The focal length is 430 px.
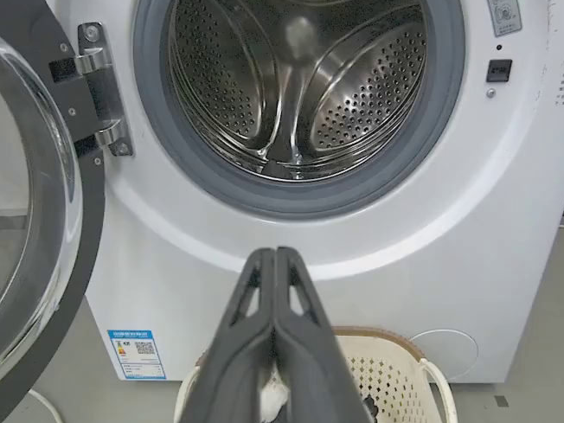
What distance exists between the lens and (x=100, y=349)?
76.5 centimetres

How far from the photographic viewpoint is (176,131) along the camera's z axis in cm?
47.6

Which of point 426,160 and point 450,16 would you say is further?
point 426,160

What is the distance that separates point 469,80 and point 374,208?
169mm

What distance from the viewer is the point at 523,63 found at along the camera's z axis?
41.4 cm

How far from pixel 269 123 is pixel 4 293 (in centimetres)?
54.3

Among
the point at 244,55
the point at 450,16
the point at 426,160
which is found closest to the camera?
the point at 450,16

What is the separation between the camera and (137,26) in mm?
428

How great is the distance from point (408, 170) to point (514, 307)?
0.242 meters

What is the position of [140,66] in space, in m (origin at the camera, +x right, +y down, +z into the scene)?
(-0.148, -0.151, 0.446)

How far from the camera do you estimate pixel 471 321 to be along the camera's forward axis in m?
0.552

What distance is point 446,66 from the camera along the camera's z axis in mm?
421

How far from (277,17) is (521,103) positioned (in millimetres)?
449

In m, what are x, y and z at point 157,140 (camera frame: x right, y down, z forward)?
(-0.143, -0.080, 0.484)

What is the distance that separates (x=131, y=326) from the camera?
599 mm

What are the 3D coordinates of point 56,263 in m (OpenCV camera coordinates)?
(-0.178, 0.041, 0.328)

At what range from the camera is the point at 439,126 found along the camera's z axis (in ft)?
1.482

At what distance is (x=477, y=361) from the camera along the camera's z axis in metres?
0.590

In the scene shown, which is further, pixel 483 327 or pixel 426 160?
pixel 483 327

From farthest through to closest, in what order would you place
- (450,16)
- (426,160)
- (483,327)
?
1. (483,327)
2. (426,160)
3. (450,16)

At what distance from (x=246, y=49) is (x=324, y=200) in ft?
1.249

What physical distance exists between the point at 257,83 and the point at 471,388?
0.626 metres

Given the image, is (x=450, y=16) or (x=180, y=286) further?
(x=180, y=286)
